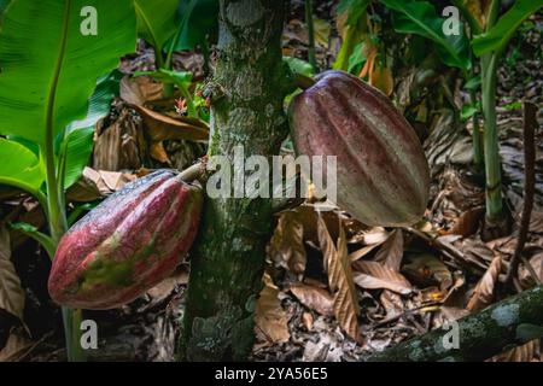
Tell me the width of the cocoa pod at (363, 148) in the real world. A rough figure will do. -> The width of the cocoa pod at (363, 148) is 0.1m.
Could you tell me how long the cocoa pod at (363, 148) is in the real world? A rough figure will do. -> From one end to the other, the cocoa pod at (363, 148) is roughly 0.2m.
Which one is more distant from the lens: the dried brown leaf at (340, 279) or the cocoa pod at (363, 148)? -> Between the cocoa pod at (363, 148) and the dried brown leaf at (340, 279), the one that lies farther from the camera is the dried brown leaf.
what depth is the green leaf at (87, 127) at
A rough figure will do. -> The range from the camera to the green leaf at (87, 127) is 1.3m.
